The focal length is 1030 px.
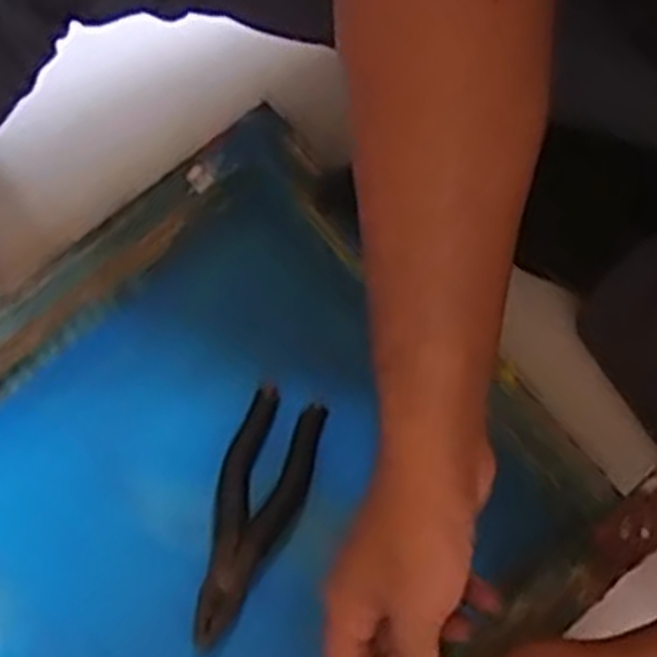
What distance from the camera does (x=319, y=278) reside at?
24.63 inches

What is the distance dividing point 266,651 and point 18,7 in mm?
373

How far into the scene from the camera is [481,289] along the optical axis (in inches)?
18.10

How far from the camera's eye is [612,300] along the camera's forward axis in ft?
1.907

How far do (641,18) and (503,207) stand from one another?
4.06 inches

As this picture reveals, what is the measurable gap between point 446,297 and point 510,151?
0.070 metres

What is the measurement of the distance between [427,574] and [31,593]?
25.2cm

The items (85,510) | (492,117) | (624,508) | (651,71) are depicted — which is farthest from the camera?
(85,510)

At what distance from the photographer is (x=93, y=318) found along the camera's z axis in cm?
63.9

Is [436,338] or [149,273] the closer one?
[436,338]

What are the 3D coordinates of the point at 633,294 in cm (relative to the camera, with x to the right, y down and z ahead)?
(17.4, -2.0, 57.8)

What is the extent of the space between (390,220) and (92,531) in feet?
0.937

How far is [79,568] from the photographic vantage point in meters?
0.602

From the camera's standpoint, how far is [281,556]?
1.956 ft

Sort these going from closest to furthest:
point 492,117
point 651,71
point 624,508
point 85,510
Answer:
1. point 492,117
2. point 651,71
3. point 624,508
4. point 85,510

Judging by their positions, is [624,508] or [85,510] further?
[85,510]

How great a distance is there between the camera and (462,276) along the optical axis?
0.454m

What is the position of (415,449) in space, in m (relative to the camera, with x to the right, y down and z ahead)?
(0.039, 0.054, 0.463)

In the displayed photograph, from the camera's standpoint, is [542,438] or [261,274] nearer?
[542,438]

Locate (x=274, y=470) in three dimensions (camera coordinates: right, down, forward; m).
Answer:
(-0.031, 0.082, 0.603)

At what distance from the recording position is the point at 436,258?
0.446m

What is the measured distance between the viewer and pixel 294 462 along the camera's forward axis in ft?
1.978

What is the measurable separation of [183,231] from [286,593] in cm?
22.3
